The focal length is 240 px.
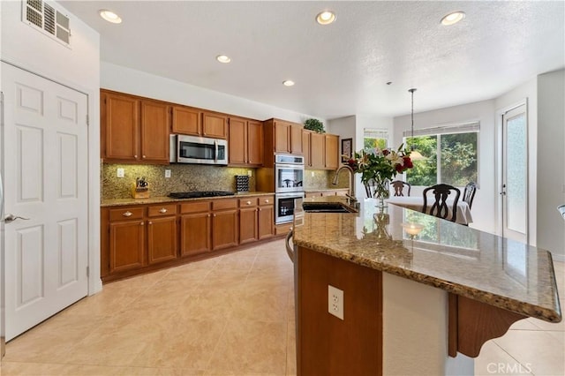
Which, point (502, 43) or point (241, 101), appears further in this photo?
point (241, 101)

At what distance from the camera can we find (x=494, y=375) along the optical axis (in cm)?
144

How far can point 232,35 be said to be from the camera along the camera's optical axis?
2477mm

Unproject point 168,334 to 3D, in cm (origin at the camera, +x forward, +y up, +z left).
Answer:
(182, -113, 88)

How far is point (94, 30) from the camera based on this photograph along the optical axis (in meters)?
2.40

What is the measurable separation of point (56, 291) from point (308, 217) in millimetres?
2337

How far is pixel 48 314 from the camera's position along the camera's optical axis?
6.59 ft

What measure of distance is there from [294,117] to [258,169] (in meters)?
1.68

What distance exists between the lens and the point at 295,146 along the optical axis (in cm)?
486

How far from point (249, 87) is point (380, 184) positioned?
2.95m

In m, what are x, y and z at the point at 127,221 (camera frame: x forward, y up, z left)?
(2.77, -0.40, 1.82)

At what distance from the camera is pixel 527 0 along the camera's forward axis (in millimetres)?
1958

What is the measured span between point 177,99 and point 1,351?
3298 millimetres

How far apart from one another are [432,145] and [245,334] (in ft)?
18.3

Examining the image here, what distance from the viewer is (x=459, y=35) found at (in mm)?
2455

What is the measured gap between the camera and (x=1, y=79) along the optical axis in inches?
66.8

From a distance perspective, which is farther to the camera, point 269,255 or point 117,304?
point 269,255

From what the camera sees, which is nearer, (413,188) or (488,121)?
(488,121)

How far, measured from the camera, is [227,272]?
9.91 ft

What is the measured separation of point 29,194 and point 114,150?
114 centimetres

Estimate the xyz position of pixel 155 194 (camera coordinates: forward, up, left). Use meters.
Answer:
(3.50, -0.10, 1.88)

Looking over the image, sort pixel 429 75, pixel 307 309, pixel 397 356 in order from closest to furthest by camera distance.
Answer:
pixel 397 356, pixel 307 309, pixel 429 75

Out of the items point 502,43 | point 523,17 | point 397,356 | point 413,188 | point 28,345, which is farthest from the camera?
point 413,188
